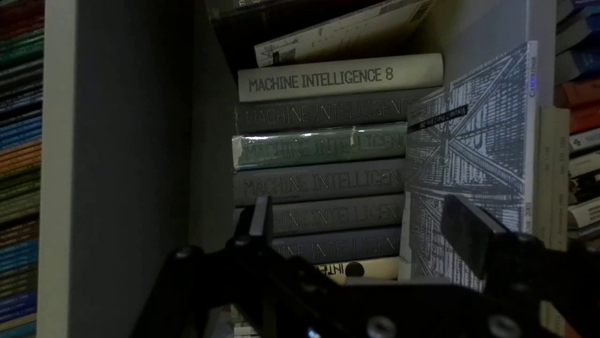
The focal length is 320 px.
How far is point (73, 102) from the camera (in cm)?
24.4
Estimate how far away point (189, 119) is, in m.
0.528
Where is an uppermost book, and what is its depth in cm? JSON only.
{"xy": [405, 72], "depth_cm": 39.0}
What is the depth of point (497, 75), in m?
0.209
